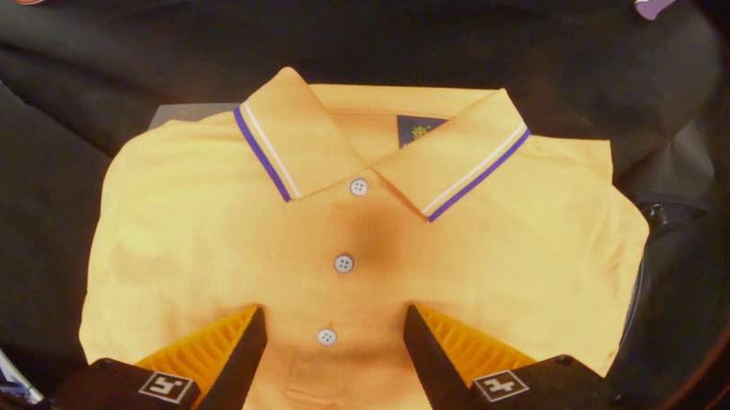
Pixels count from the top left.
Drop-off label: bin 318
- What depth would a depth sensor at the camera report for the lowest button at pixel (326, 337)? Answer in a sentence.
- It's 12.7 cm away.
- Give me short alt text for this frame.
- A yellow shirt with a striped collar lies on black fabric in front of an open two-finger gripper.
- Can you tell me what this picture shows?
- It looks down on a buttoned yellow polo shirt laid out on dark cloth, with two orange-and-black gripper fingers at the bottom edge.
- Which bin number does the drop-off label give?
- The label says bin 318.
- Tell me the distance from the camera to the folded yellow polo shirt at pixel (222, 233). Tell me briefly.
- 13.6 cm.
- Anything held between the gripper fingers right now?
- No, nothing held
